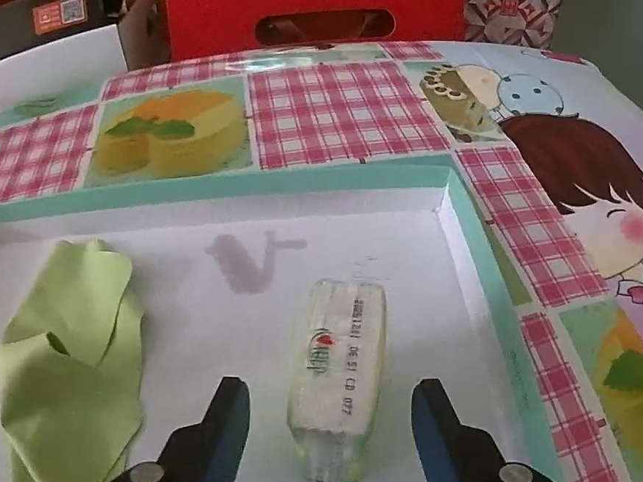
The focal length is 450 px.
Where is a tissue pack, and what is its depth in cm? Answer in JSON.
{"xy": [336, 377], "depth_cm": 11.2}
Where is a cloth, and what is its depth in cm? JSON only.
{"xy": [72, 362], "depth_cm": 15.7}
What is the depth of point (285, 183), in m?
0.221
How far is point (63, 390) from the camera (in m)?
0.157
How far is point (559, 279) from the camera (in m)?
0.212
